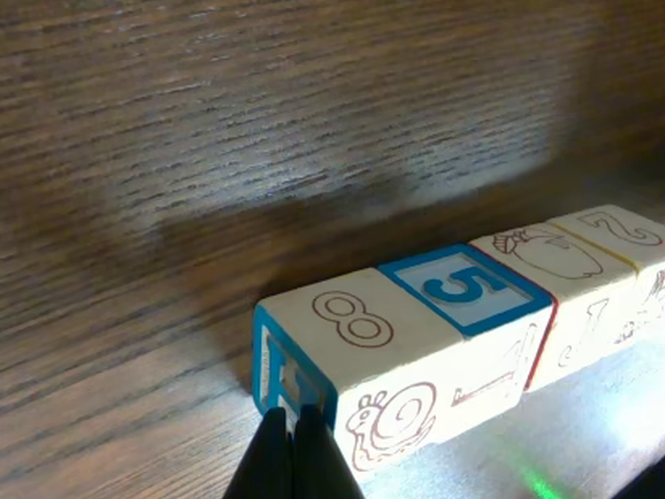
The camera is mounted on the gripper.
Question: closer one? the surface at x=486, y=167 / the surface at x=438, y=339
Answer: Going with the surface at x=438, y=339.

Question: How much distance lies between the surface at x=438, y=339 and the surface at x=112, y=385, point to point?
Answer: About 6.3 centimetres.

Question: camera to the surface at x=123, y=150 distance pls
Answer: Maybe 7.9 centimetres.

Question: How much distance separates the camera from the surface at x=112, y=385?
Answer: I'd estimate 9.8 centimetres.

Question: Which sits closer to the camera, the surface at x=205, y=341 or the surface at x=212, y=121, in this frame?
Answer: That would be the surface at x=212, y=121.

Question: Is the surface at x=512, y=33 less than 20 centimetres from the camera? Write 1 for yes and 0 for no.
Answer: 1

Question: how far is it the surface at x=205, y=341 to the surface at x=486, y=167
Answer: About 8.0 centimetres apart.

